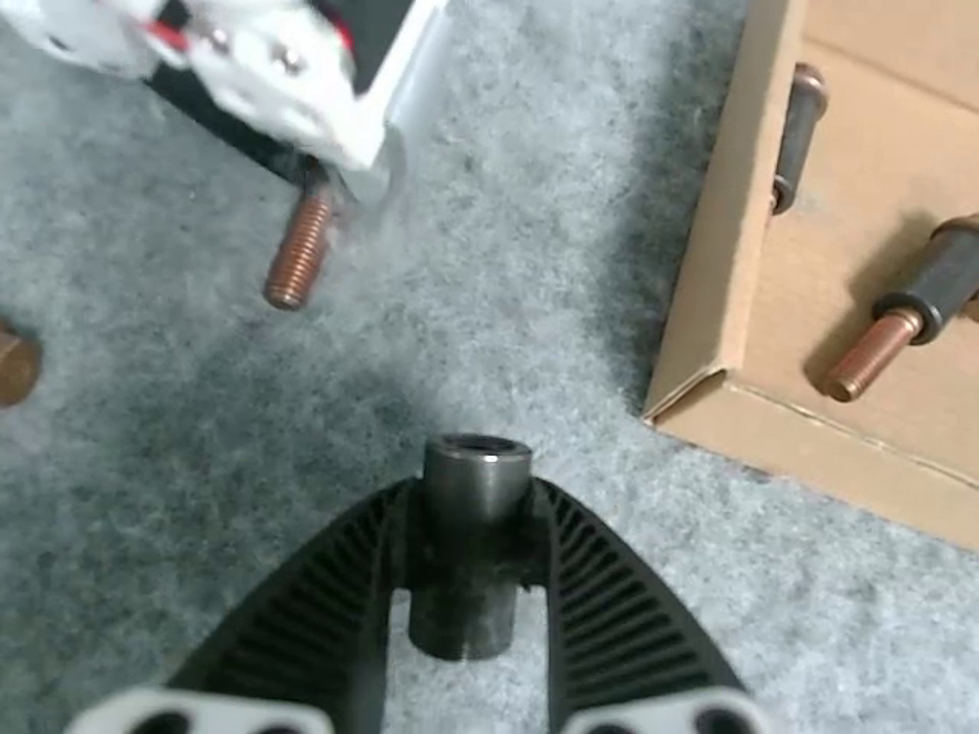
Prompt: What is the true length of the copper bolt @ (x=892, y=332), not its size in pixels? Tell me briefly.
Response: The span of the copper bolt @ (x=892, y=332) along its longest direction is 32mm.

